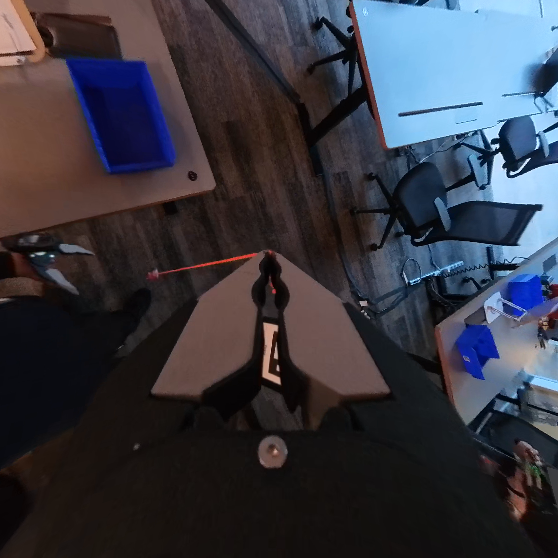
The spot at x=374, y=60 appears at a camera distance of 138.0 centimetres.
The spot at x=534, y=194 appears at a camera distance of 382.5 centimetres.
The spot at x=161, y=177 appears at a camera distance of 88.7 centimetres.
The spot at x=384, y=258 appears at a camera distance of 245.8 centimetres.
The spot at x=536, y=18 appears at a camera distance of 220.8 centimetres.
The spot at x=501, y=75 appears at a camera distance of 196.7 centimetres.
